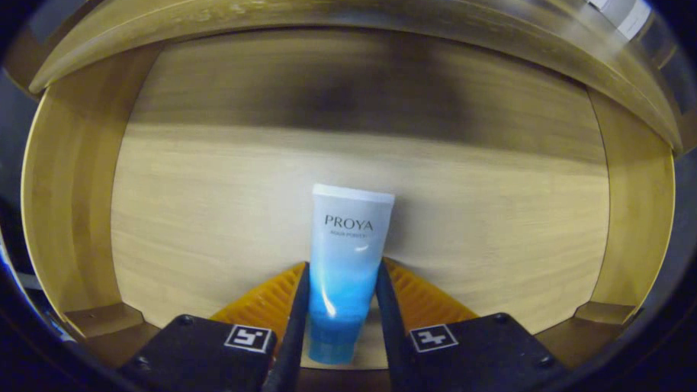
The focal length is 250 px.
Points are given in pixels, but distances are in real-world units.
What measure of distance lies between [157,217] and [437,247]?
0.662 ft

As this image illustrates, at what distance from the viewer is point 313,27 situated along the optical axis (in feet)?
0.536

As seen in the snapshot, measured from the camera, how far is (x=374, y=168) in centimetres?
15.5

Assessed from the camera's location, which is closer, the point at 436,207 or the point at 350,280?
the point at 350,280

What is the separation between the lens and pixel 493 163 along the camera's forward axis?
0.158m

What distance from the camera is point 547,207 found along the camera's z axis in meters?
0.156

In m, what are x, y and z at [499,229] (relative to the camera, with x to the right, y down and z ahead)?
(0.109, 0.031, 0.153)

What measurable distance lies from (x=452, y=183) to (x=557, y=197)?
11.5cm

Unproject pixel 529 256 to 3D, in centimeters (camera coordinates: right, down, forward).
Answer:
(14.4, 6.2, 15.1)

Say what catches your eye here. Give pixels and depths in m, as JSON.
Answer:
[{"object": "white-and-blue cosmetic tube", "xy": [345, 257], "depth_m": 0.124}, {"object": "open wooden drawer", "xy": [220, 211], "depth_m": 0.147}]

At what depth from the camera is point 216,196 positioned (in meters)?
0.148

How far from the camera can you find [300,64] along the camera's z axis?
16.0 centimetres

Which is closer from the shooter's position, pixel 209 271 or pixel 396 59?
pixel 209 271

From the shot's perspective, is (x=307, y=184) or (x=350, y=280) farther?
(x=307, y=184)

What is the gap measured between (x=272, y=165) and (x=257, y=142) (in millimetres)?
22

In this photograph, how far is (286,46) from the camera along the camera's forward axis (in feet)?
0.528

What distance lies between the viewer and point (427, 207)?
15.3 centimetres

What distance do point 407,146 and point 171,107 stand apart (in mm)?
194
